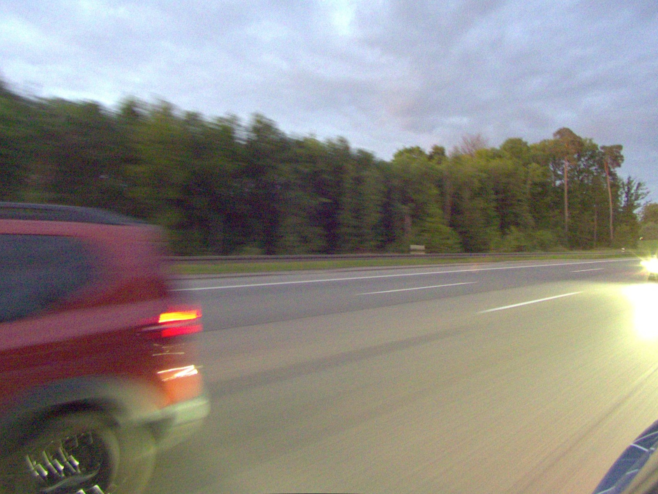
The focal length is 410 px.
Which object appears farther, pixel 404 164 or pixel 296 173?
pixel 404 164

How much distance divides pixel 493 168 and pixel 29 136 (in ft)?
225

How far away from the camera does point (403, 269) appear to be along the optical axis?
23.1 m

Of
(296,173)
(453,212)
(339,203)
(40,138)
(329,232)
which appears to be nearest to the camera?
(40,138)

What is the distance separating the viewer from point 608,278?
18474mm

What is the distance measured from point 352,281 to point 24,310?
13653 millimetres

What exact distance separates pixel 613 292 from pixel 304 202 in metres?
35.5

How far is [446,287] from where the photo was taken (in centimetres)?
1382

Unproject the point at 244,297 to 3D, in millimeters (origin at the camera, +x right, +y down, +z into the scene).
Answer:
(-2280, 1293, 10931)

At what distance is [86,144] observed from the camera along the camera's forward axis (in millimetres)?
35385

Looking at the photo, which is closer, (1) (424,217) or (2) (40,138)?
(2) (40,138)

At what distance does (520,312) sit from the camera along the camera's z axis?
29.9 ft

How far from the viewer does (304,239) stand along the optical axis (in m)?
45.7

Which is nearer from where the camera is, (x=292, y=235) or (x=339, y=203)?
(x=292, y=235)

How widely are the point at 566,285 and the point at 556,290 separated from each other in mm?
2423

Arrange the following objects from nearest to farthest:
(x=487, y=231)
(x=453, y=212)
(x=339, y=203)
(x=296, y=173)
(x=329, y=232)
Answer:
(x=296, y=173) < (x=329, y=232) < (x=339, y=203) < (x=487, y=231) < (x=453, y=212)

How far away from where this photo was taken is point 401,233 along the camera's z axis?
57.2 meters

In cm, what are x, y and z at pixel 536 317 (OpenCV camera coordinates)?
(422, 137, 847)

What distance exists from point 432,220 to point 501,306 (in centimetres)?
4945

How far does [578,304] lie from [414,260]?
2038 centimetres

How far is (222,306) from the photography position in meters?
9.21

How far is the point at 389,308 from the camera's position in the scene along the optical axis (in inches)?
364

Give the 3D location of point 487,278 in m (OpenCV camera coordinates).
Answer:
(6.87, 1.29, 17.92)
